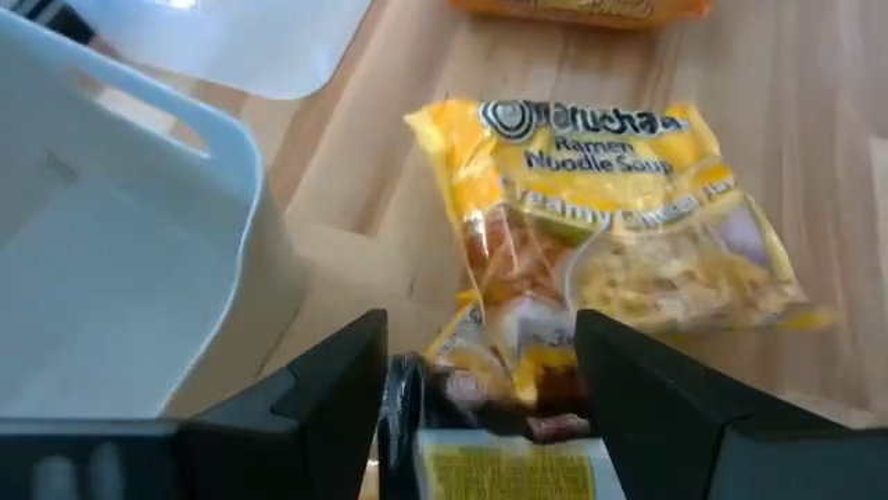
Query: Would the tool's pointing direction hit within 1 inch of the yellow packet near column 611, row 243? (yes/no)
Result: no
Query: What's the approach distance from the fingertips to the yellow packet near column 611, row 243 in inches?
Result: 1.9 inches
